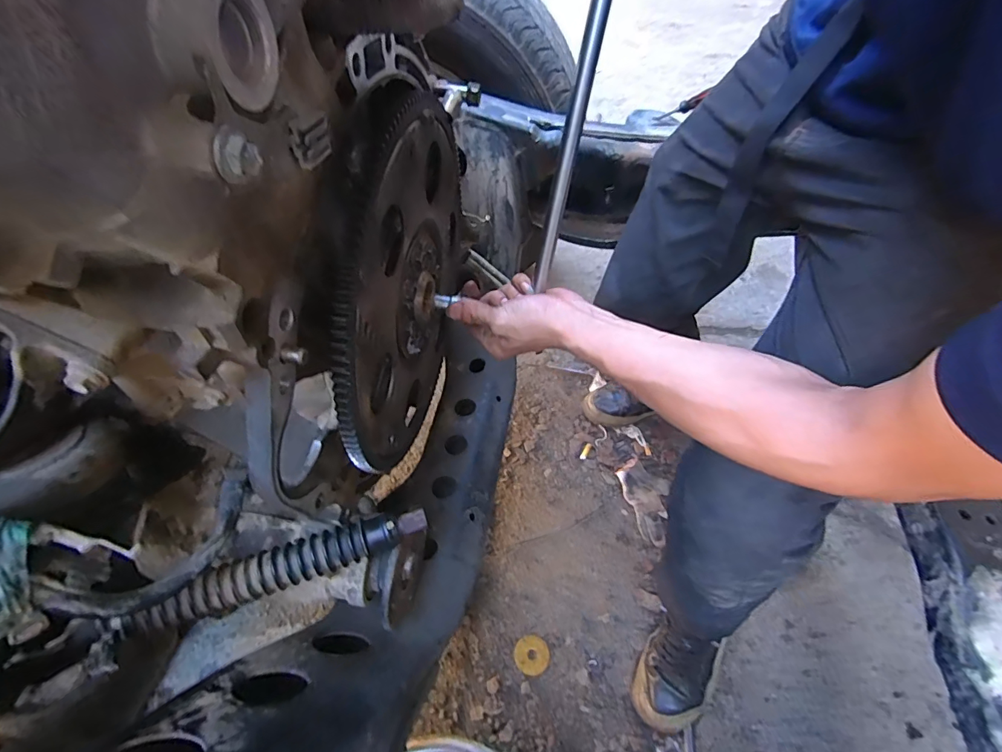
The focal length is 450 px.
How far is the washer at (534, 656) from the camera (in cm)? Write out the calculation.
Opposite edges: (532, 634), (532, 677)
Physical size ≈ 7.2 cm
Size in the image = 677 - 634 = 43 px
Depth = focal length · physical size / size in the image = 450 · 7.2 / 43 = 75.3 cm
